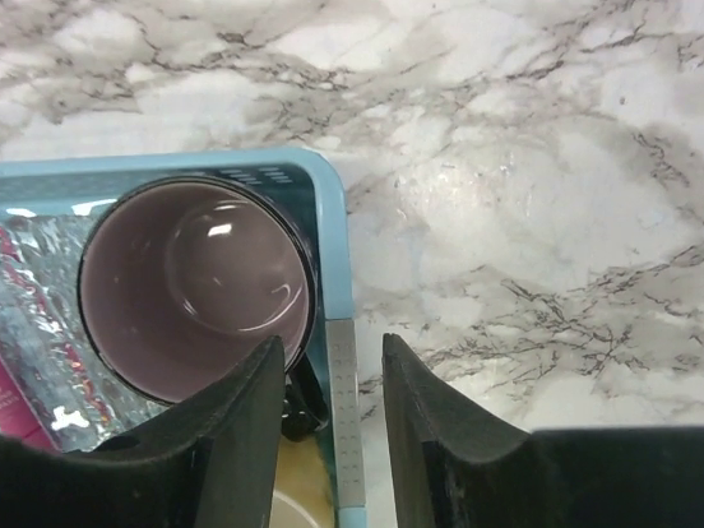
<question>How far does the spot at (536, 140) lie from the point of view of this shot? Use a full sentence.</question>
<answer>The range from the camera to the spot at (536, 140) is 0.266 meters.</answer>
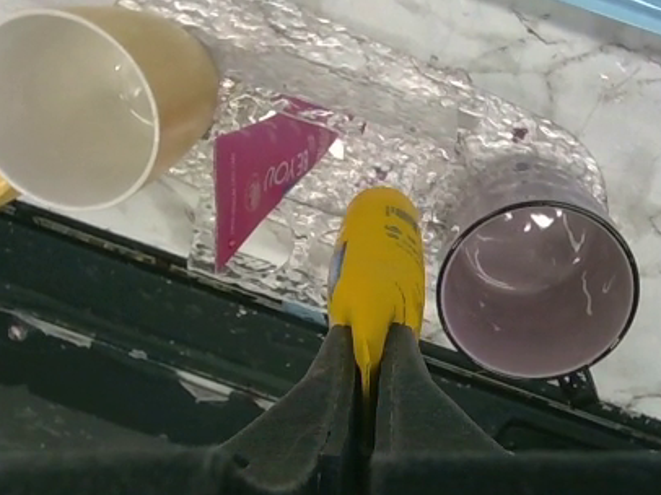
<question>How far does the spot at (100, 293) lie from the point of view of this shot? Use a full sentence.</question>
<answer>The range from the camera to the spot at (100, 293) is 0.426 meters.</answer>
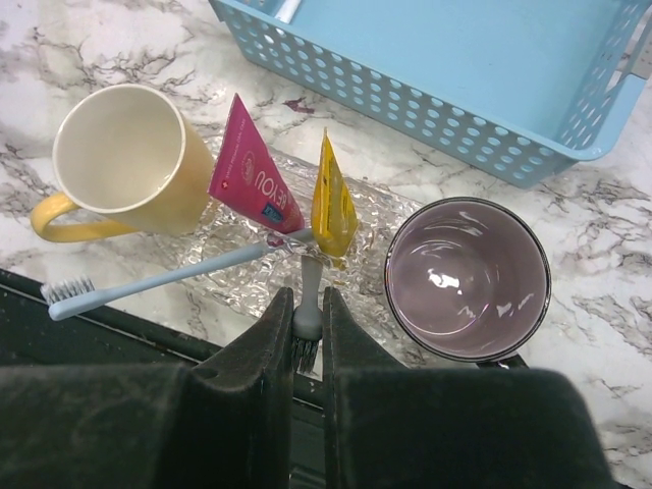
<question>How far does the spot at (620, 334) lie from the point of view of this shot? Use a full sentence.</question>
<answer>The range from the camera to the spot at (620, 334) is 0.287 meters.</answer>
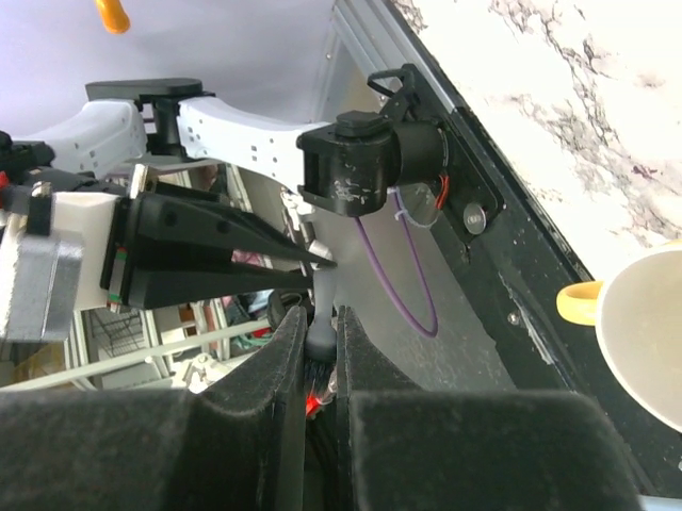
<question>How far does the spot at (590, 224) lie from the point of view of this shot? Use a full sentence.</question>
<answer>The range from the camera to the spot at (590, 224) is 0.302 meters.</answer>
